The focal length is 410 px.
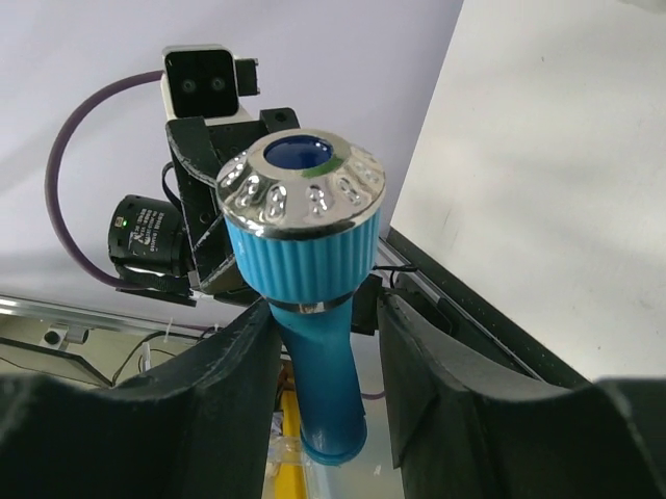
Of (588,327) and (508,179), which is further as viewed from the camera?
(508,179)

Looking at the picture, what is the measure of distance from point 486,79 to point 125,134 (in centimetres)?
61.1

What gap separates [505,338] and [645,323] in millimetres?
142

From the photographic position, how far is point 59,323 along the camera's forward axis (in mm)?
772

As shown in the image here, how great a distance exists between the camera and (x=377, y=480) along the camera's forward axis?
564 millimetres

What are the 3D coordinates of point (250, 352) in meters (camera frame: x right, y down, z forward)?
(-0.019, 0.022, 0.093)

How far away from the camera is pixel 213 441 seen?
0.07 meters

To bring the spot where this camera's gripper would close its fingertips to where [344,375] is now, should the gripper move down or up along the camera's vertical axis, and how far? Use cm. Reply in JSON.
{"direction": "down", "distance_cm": 1.9}

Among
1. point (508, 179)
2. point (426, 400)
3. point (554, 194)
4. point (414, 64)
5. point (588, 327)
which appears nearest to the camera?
point (426, 400)

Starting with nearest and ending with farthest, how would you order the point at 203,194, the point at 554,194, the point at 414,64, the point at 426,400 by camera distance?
the point at 426,400 < the point at 203,194 < the point at 554,194 < the point at 414,64

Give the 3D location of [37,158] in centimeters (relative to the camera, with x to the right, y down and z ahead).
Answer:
(-52.6, -17.2, 71.4)

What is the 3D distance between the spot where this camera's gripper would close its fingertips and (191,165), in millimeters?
109

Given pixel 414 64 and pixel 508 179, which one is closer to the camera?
pixel 508 179

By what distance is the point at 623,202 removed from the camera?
1.018 feet

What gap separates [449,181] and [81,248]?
0.68m

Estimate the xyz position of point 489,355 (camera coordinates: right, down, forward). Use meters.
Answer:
(0.160, 0.103, 0.415)

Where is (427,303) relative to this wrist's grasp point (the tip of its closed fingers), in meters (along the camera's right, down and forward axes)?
(0.126, 0.047, 0.395)

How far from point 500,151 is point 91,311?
779 mm

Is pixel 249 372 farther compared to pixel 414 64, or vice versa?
pixel 414 64

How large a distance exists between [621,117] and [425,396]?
362 millimetres

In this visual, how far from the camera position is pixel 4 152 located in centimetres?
70.2

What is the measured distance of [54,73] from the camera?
0.68m

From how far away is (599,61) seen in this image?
14.33 inches

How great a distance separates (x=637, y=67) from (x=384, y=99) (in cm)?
52.2

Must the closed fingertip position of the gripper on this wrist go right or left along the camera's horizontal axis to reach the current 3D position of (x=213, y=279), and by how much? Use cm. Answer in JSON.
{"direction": "left", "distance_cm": 6.1}

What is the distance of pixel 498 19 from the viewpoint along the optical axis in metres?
0.56

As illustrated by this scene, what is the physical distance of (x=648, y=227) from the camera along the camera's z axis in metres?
0.29
